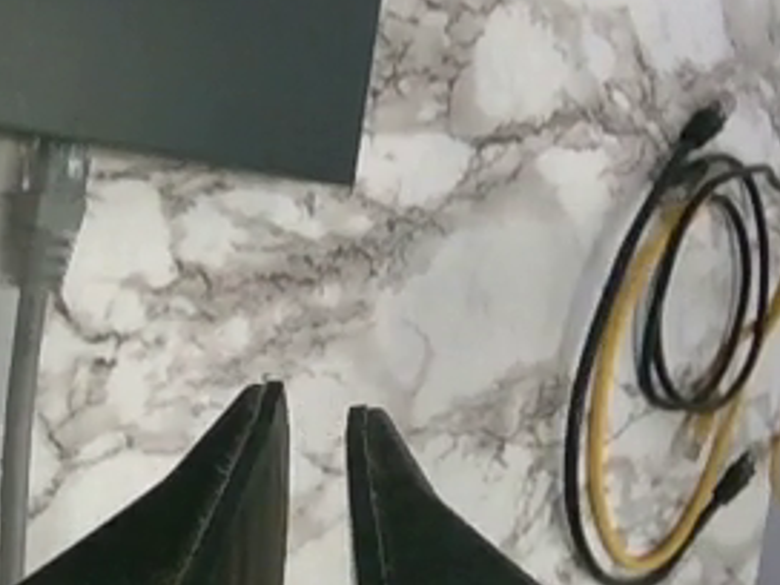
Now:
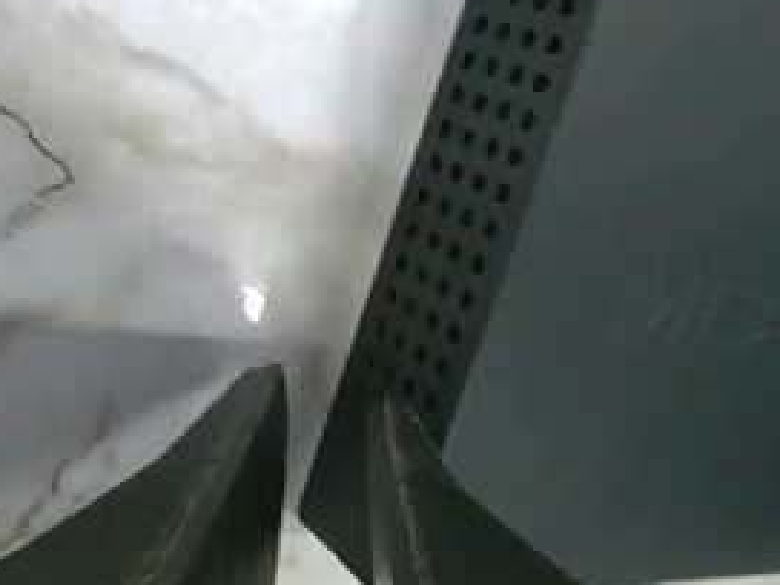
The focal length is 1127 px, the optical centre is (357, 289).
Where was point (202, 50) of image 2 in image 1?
out of view
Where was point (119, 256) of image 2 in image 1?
out of view
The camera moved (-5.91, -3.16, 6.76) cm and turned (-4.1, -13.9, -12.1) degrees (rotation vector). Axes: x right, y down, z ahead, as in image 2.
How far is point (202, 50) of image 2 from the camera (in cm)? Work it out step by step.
Same point in image 1: out of view, so can't triangulate
Estimated depth ≈ 13.8 cm
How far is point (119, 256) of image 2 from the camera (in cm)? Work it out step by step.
Same point in image 1: out of view, so can't triangulate
Estimated depth ≈ 14.2 cm
